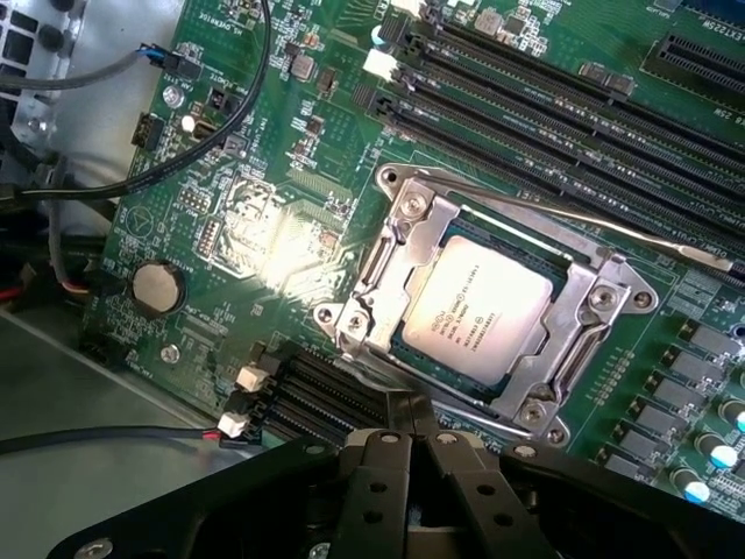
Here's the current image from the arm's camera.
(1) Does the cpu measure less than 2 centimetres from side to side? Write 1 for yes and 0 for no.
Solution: 0
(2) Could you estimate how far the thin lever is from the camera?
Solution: around 14.5 centimetres
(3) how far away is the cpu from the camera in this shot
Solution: around 15.4 centimetres
